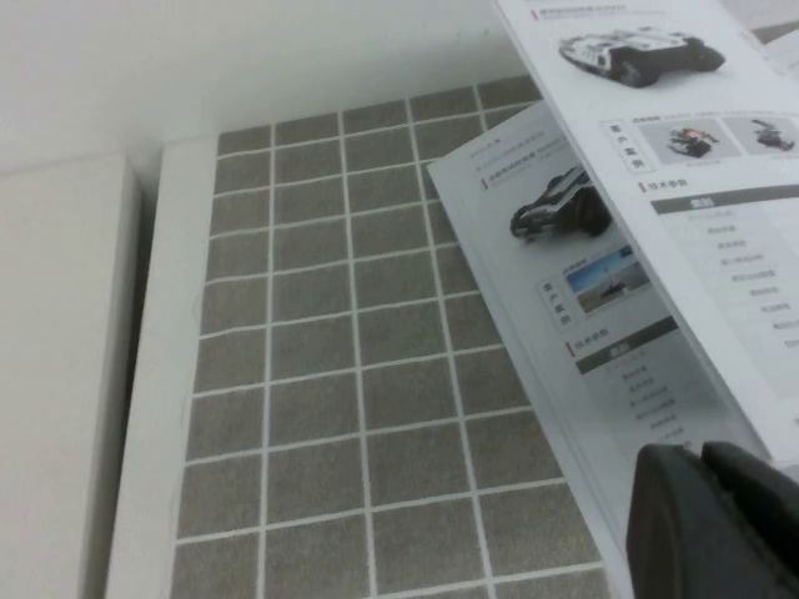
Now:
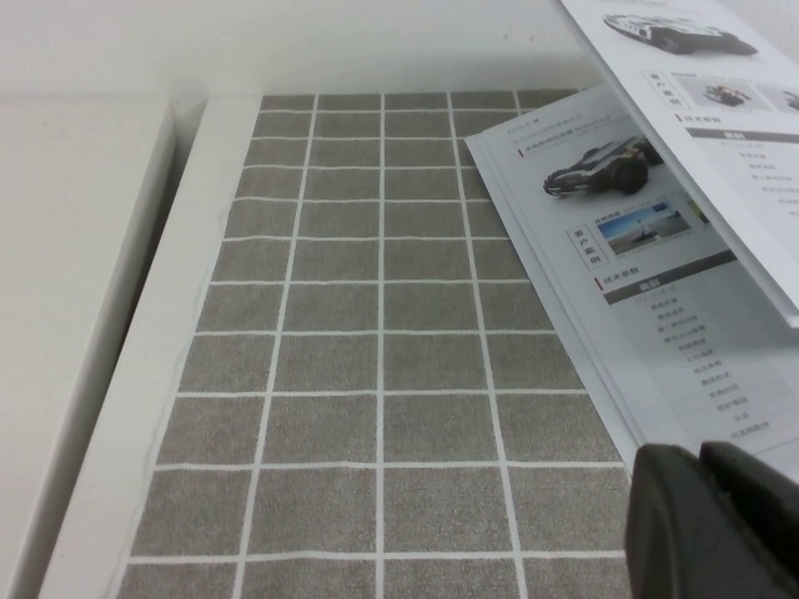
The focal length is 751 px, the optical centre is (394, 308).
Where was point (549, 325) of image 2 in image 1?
[526, 399]
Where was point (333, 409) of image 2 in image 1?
[326, 537]
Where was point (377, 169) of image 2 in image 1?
[343, 217]
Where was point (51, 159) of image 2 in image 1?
[22, 254]
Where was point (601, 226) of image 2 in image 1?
[569, 277]
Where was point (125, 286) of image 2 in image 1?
[116, 400]
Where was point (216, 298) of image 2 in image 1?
[201, 415]
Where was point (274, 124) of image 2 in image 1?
[233, 173]
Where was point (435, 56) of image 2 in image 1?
[386, 67]
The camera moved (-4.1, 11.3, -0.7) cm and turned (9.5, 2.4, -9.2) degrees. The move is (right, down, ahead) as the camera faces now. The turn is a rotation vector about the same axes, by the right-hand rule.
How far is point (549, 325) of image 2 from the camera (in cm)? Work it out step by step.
Match in image 1: (526, 399)
Lens distortion: small
Without the rotation = (526, 399) rotated by (-9.5, -2.4, 9.2) degrees = (471, 546)
Disparity in y = 546 − 325 = 221 px
Pixels from centre = 546 − 308 = 238 px
Depth = (focal length × move down − pixels from centre × move ahead) ÷ disparity = (751 × 11.3 − 238 × (-0.7)) ÷ 221 = (8486.3 − (-166.6)) ÷ 221 = 8652.9 ÷ 221 = 39.2 cm
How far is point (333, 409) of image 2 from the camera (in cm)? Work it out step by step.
Match in image 1: (326, 537)
Lens distortion: small
Without the rotation = (326, 537) rotated by (-9.5, -2.4, 9.2) degrees = (240, 665)
Disparity in y = 665 − 409 = 256 px
Pixels from centre = 665 − 308 = 357 px
Depth = (focal length × move down − pixels from centre × move ahead) ÷ disparity = (751 × 11.3 − 357 × (-0.7)) ÷ 256 = (8486.3 − (-249.9)) ÷ 256 = 8736.2 ÷ 256 = 34.1 cm
